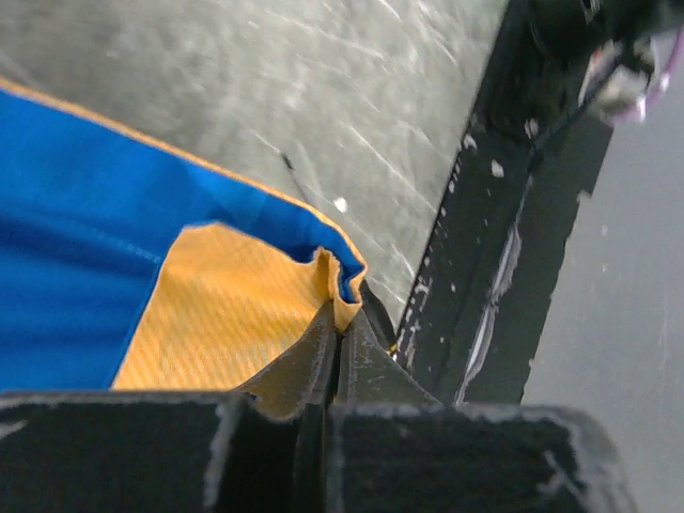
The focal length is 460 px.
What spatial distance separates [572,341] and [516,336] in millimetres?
54

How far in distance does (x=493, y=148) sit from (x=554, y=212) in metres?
0.074

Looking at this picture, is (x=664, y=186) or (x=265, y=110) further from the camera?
(x=664, y=186)

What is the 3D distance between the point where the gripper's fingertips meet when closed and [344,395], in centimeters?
7.1

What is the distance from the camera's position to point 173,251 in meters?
0.229

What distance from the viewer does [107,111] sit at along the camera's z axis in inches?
12.24

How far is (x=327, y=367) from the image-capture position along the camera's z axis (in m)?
0.094

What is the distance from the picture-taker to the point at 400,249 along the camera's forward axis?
1.148 ft

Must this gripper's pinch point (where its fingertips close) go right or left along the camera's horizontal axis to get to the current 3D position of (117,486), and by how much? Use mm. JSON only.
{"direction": "left", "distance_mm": 17}

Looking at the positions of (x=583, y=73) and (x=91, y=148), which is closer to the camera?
(x=91, y=148)

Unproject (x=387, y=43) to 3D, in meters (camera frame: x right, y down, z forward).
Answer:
(0.035, -0.161, 0.347)

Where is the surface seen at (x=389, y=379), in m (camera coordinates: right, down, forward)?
(0.009, 0.023, 0.086)

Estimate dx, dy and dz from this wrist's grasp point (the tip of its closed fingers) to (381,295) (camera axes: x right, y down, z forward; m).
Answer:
(0.028, 0.011, 0.198)

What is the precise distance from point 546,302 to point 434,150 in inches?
6.11

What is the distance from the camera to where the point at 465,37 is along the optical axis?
36.0 centimetres

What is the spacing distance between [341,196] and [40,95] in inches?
8.08

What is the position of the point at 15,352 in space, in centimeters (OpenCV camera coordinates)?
(-15.0, 4.4, 21.8)

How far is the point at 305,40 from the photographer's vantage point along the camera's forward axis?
1.101 ft

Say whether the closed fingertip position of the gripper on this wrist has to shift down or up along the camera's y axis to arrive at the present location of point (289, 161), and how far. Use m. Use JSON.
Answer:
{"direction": "up", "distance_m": 0.086}

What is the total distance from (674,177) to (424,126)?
24.0 cm

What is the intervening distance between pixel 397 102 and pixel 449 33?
72 millimetres

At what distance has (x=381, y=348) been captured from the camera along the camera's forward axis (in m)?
0.104

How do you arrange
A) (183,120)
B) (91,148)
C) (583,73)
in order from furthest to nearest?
(583,73) → (183,120) → (91,148)

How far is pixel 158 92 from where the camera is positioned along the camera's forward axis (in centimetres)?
31.7

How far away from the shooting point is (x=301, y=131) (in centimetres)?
33.5

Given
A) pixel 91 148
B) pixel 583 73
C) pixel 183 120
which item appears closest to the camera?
pixel 91 148
